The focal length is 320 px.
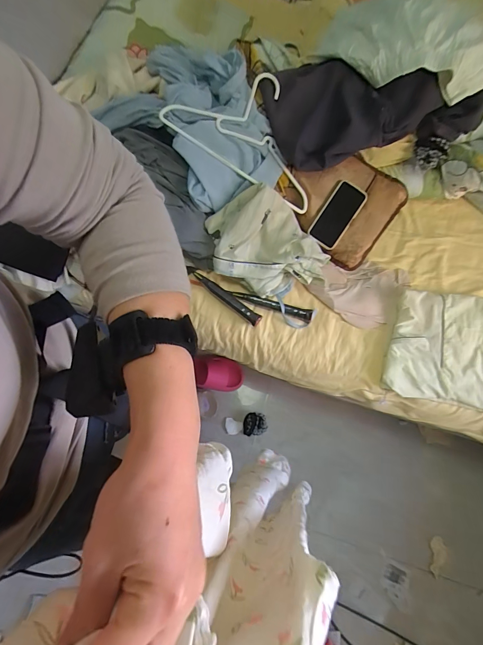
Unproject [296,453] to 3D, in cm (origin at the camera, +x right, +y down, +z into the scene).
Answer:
(19.6, 46.6, 115.3)

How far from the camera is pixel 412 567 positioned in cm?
105.7

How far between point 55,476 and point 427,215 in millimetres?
1023

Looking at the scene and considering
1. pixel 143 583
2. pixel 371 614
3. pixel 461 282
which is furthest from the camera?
pixel 371 614

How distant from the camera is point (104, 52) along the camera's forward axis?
2.621ft

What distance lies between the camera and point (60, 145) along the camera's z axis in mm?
208

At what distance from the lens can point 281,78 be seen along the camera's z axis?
0.81 metres

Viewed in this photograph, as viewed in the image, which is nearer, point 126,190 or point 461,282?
point 126,190

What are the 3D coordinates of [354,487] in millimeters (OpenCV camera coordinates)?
(400, 582, 1143)

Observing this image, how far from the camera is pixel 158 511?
17.5 centimetres

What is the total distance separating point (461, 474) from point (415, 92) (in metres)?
1.21

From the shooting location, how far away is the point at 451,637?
3.266 ft

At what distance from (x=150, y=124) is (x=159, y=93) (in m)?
0.12

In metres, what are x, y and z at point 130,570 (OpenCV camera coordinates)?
(-0.055, 0.123, 0.161)

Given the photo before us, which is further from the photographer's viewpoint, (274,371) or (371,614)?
(371,614)

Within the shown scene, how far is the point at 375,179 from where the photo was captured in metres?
0.82

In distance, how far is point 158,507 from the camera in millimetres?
175

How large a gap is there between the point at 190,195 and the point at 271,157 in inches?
8.68

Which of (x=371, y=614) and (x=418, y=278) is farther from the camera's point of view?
(x=371, y=614)

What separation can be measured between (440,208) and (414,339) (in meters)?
0.42

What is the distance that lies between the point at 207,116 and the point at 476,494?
4.752ft

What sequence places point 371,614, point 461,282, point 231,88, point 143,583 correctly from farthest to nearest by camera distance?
point 371,614 > point 461,282 > point 231,88 > point 143,583

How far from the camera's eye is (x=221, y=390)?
3.919 feet
